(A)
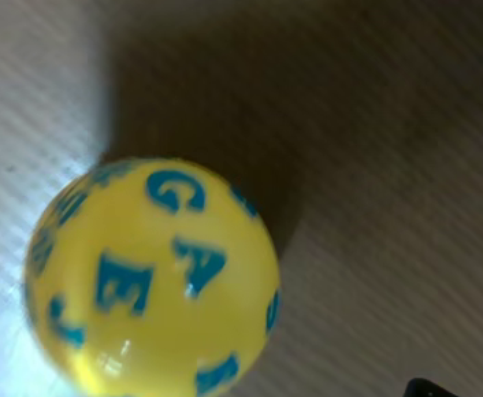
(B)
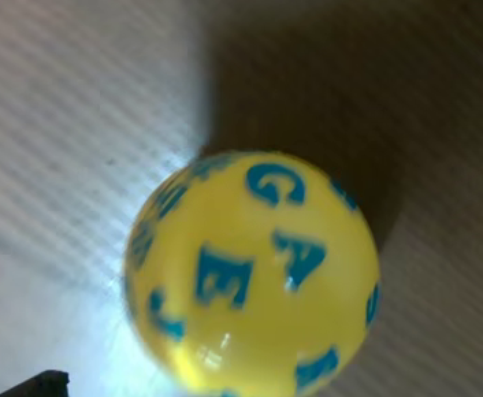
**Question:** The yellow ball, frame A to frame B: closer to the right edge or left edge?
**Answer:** right edge

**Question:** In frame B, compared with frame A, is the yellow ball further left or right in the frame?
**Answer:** right

